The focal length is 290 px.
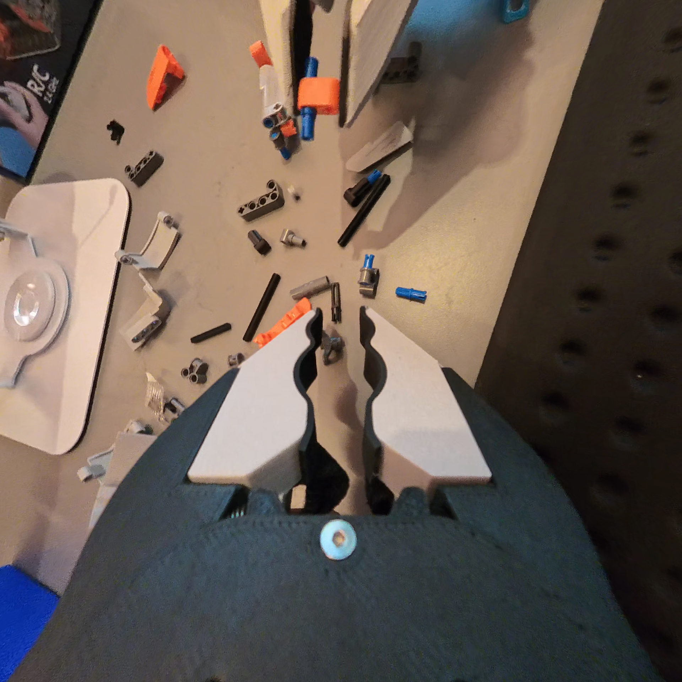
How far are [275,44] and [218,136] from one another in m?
0.144

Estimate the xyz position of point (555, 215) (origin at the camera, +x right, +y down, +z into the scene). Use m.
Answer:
(0.092, -0.054, 0.123)

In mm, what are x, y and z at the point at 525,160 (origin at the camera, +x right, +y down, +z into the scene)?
(93, -91, 144)

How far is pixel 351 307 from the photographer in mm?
165

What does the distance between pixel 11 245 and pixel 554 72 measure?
43.3 centimetres

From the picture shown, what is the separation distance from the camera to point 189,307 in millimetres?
202

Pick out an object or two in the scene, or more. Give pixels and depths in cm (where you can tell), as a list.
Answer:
- orange panel (284,323)
- loose blue pin (410,294): 14.9 cm
- black perforated mat (590,332): 11.1 cm

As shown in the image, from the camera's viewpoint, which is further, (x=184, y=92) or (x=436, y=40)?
(x=184, y=92)

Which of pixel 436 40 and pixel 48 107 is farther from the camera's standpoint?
pixel 48 107

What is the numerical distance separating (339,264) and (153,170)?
18.2cm

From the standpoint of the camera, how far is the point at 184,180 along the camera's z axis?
0.217m

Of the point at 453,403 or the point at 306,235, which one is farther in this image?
the point at 306,235

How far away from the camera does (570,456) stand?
4.28 inches

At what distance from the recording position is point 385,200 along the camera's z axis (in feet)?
0.544

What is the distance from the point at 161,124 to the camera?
0.760ft

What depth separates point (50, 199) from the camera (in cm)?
26.2

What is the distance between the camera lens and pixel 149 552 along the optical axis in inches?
2.01

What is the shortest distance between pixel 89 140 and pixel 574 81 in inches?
14.44
